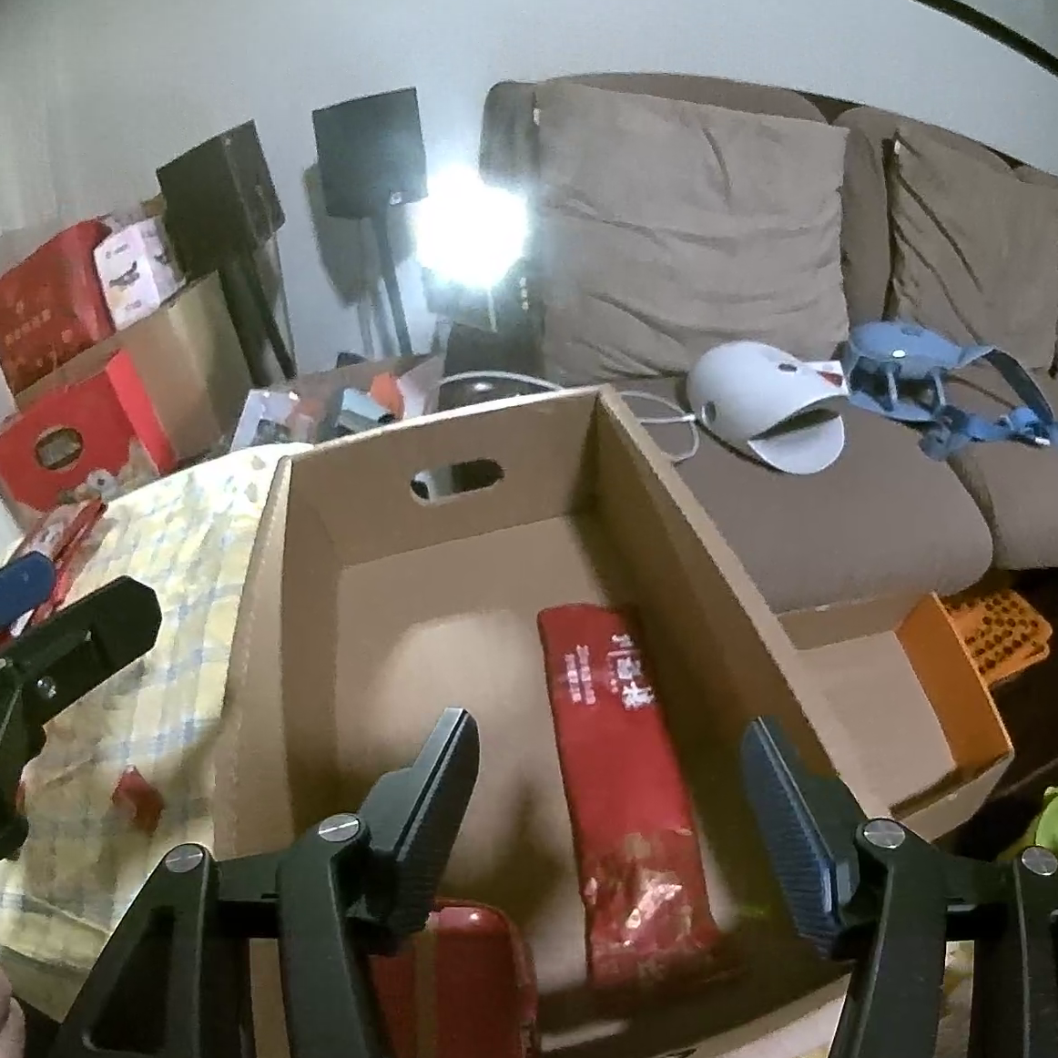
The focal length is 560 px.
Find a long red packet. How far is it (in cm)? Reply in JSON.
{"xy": [625, 772], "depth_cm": 28.0}
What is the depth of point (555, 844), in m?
0.262
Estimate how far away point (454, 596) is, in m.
0.384
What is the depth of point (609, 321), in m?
0.758
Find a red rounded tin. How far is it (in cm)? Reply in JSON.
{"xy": [462, 1000], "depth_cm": 14.8}
